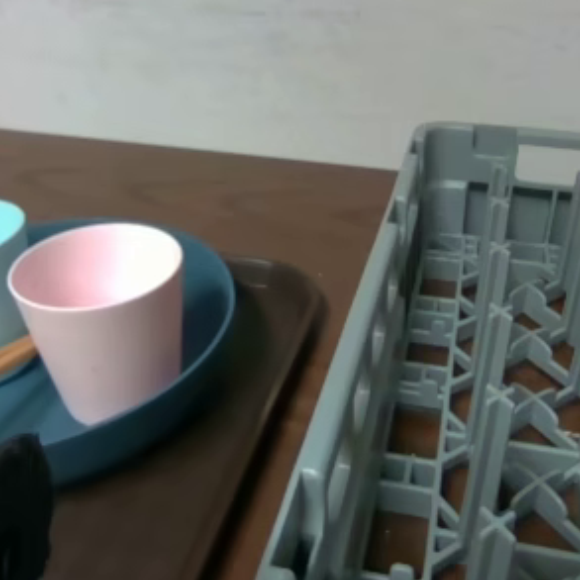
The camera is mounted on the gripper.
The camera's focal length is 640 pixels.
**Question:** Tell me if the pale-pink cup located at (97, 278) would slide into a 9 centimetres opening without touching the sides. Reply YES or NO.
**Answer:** YES.

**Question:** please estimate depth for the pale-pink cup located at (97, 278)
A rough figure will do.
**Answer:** 13 inches.

